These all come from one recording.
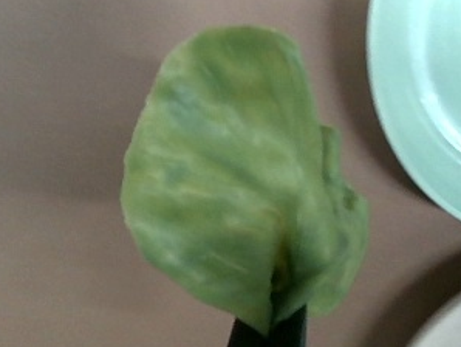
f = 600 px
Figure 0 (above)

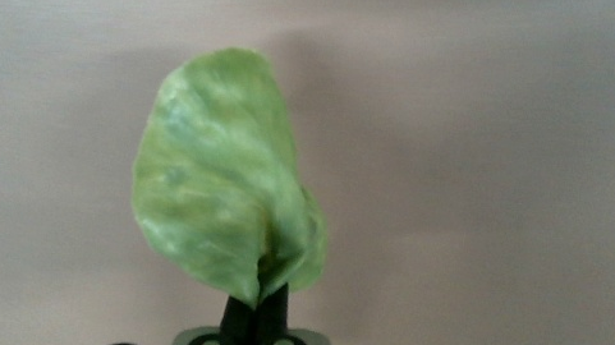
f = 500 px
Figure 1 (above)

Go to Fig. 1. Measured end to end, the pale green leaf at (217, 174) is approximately 73mm.
